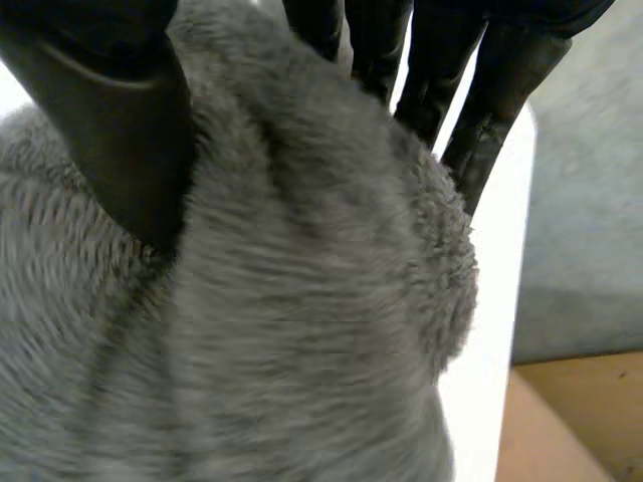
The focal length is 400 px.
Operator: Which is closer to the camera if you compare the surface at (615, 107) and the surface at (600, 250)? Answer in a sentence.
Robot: The surface at (615, 107) sits closer.
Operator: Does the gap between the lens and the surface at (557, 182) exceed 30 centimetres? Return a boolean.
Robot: true
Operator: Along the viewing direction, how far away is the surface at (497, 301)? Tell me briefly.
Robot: Roughly 33 centimetres.
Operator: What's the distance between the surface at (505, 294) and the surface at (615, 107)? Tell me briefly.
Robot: Approximately 38 centimetres.
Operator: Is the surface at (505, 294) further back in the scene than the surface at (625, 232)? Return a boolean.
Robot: false
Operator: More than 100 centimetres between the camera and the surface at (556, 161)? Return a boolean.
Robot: false
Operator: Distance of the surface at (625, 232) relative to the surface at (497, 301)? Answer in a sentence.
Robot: It's about 45 centimetres.
